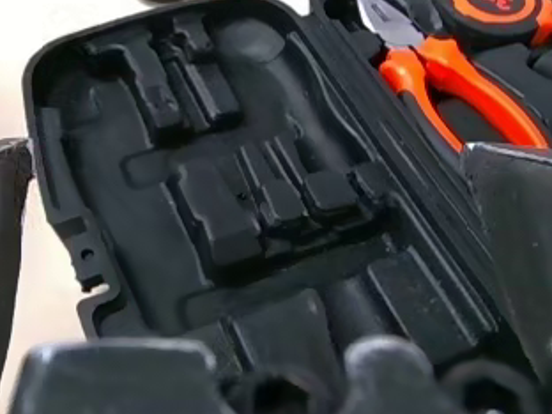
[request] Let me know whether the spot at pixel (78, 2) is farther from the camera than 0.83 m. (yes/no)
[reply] No.
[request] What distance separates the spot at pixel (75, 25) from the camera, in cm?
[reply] 36.1 cm.
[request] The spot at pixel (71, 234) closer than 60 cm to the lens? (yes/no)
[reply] Yes.
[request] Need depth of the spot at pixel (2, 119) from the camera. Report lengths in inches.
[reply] 12.6 in.
